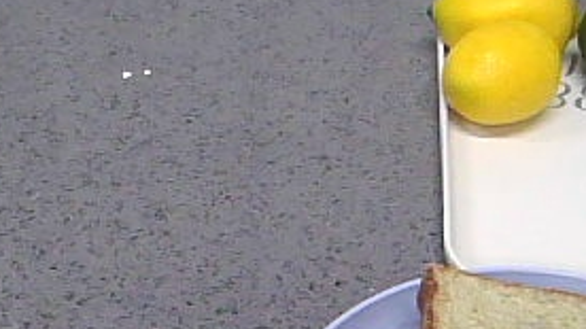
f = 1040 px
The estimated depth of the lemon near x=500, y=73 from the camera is 0.562 meters.
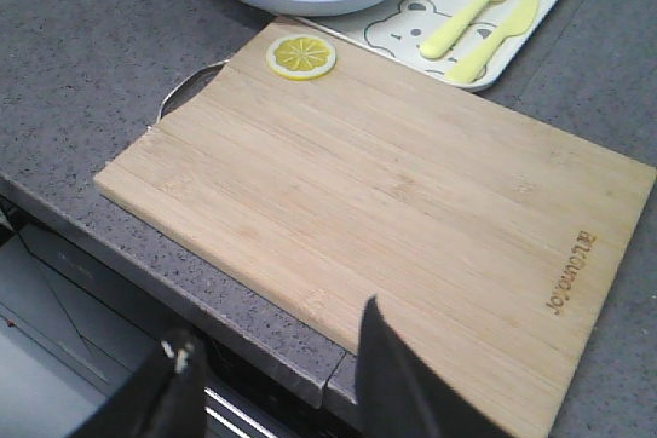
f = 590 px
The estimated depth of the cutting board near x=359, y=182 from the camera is 0.424 meters.
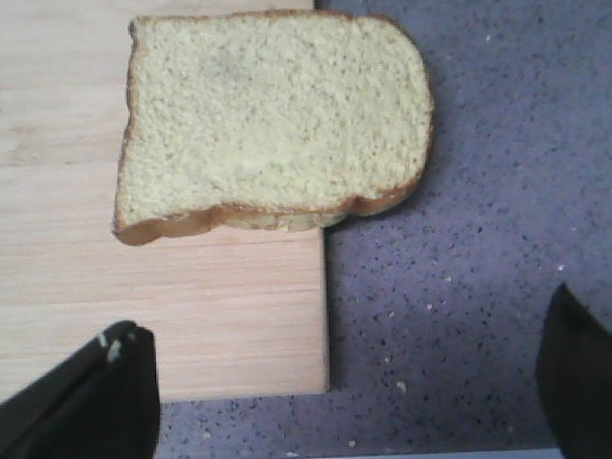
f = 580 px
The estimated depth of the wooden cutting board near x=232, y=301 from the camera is 0.250 meters.
